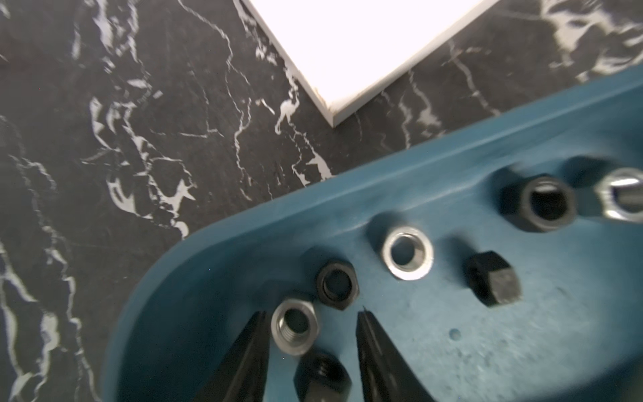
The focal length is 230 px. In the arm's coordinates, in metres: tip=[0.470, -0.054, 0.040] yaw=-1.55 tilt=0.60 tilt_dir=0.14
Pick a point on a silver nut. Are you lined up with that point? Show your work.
Silver nut: pixel (296, 327)
Going straight down, the gripper lands at: (318, 305)
Gap right in the picture ≈ -0.012 m
Gap up in the picture ≈ -0.012 m
Picture right, in the arm's axes = (cos(yaw), sin(yaw)) = (cos(-1.55), sin(-1.55)) = (0.021, -1.000)
Picture up, in the arm's axes = (-sin(yaw), cos(yaw)) = (1.000, 0.021)
Move = gap right × picture right + gap up × picture up = -0.012 × (0.021, -1.000) + (-0.012) × (1.000, 0.021) = (-0.012, 0.012) m
New position = tip + move = (0.470, -0.054) + (-0.012, 0.012) = (0.458, -0.042) m
Distance to move = √((-0.012)² + 0.012²) = 0.017 m
Lined up (within 0.02 m)? 0.017 < 0.02, so yes
